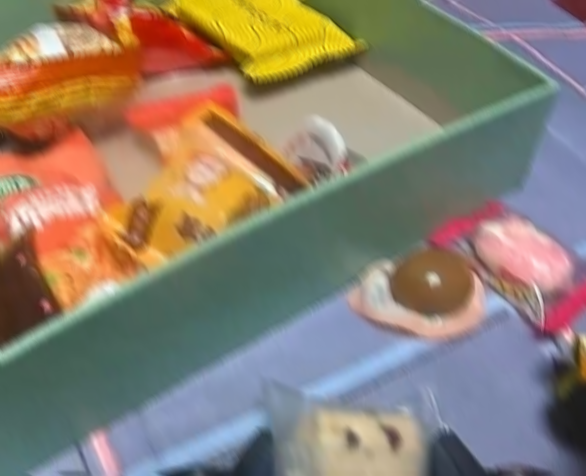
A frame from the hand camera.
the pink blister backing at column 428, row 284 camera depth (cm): 19
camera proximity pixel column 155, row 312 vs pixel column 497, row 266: pixel column 155, row 312
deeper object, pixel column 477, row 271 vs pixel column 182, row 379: pixel column 477, row 271
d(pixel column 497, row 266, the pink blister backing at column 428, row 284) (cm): 3
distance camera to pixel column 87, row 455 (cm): 16
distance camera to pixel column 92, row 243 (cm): 20
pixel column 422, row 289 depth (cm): 19
